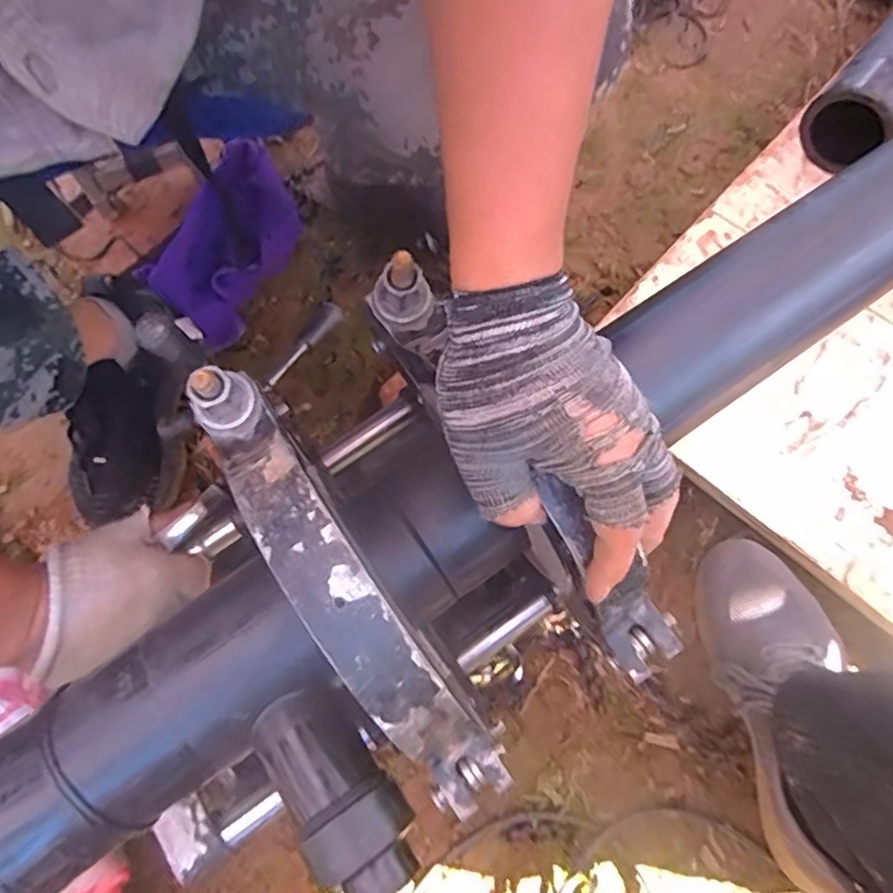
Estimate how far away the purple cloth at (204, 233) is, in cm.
70.8
